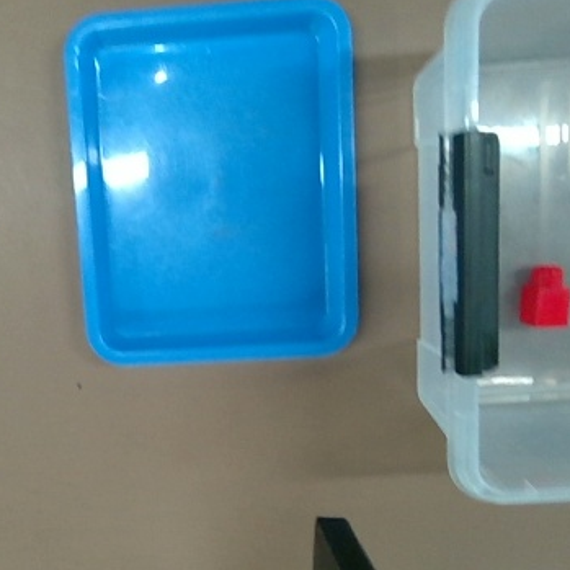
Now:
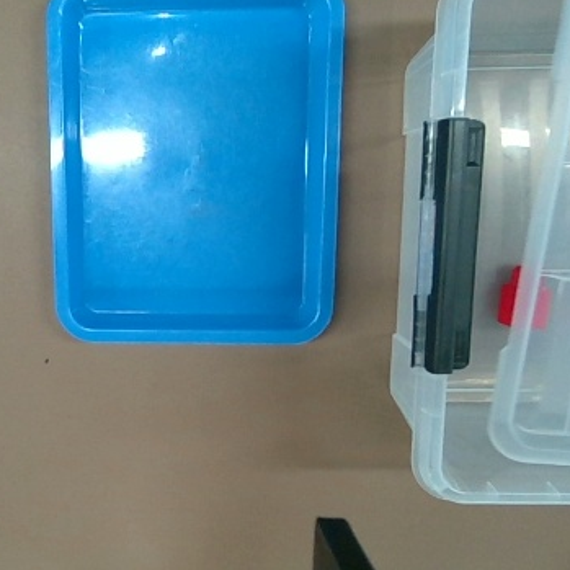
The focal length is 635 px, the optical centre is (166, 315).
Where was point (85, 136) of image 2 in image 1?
[106, 165]
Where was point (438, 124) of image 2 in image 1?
[453, 137]
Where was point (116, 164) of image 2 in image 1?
[138, 191]
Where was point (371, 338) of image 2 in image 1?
[397, 346]
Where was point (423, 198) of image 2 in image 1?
[443, 208]
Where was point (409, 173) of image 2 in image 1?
[424, 183]
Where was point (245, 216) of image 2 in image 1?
[266, 234]
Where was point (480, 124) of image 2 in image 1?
[494, 135]
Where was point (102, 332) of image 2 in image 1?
[133, 354]
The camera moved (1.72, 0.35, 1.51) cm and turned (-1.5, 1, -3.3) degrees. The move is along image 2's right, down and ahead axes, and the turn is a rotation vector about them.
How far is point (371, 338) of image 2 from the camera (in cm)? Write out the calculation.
In image 1: (397, 346)
Lens distortion: small
Corrected for the turn = (397, 346) rotated by (1.5, -1, 3.3) degrees = (383, 342)
Shift in x = 383 - 371 = 12 px
Pixels from centre = 383 - 166 = 217 px
Depth = (focal length × move right - pixels from centre × move ahead) / shift = (635 × 1.72 - 217 × 1.51) / 12 = (1092.2 - 327.67) / 12 = 764.53 / 12 = 63.7 cm
